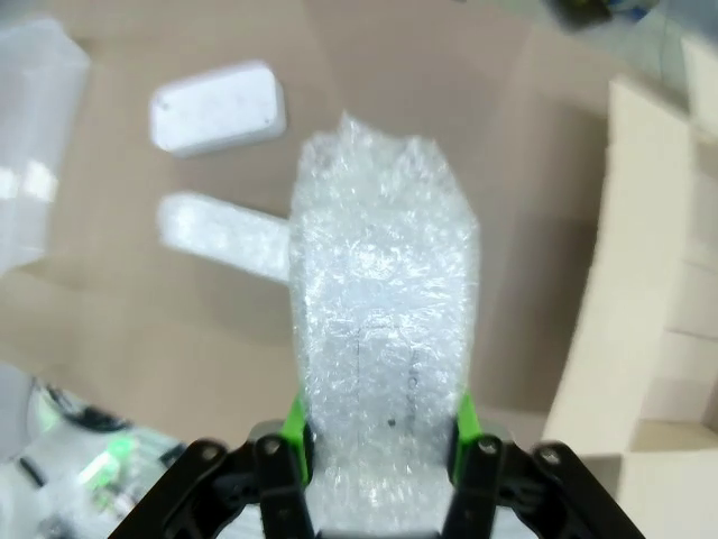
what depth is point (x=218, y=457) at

About 9.4 cm

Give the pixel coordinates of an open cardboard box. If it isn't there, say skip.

(x=673, y=282)

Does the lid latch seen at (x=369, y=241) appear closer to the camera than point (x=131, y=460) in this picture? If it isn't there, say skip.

skip

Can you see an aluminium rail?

Nope

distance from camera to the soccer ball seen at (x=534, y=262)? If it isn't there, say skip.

skip

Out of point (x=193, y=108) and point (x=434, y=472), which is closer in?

Point (x=434, y=472)

